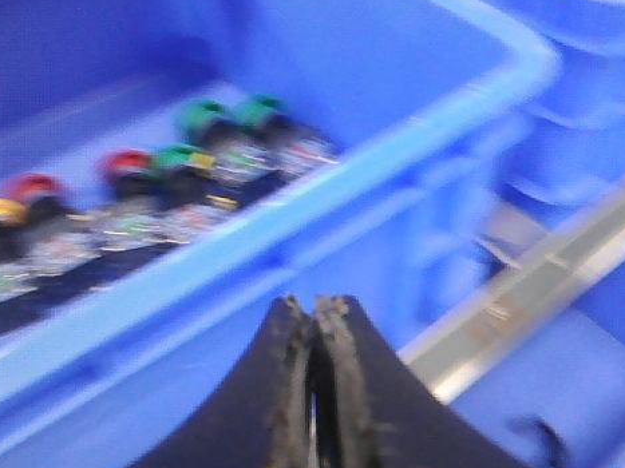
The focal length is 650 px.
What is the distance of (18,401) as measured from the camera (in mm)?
190

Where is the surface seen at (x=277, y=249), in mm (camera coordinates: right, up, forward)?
(-12, -5, 220)

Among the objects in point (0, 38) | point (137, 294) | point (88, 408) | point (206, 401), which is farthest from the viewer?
point (0, 38)

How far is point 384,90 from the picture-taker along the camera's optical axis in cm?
36.2

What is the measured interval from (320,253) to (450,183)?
72mm

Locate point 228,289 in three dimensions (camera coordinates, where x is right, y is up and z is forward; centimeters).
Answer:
(-2.8, -1.9, 22.2)

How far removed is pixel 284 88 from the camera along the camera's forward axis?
457mm

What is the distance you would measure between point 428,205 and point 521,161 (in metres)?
0.14

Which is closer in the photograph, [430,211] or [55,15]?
[430,211]

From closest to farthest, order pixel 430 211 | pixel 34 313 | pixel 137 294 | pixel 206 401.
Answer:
1. pixel 206 401
2. pixel 137 294
3. pixel 430 211
4. pixel 34 313

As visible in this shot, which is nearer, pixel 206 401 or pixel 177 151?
pixel 206 401

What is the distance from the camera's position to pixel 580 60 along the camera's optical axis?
0.32 metres

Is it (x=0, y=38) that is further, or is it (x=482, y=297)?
(x=0, y=38)

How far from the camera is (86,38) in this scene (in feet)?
1.51

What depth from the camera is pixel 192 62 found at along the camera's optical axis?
53.0cm

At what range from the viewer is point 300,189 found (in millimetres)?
220

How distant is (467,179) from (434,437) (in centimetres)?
22.0

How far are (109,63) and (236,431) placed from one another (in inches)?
17.95

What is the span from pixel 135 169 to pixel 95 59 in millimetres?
114

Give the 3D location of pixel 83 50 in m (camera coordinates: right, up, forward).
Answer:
(-0.164, 0.132, 0.463)

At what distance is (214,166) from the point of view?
421 mm

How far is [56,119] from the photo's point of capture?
48.2cm
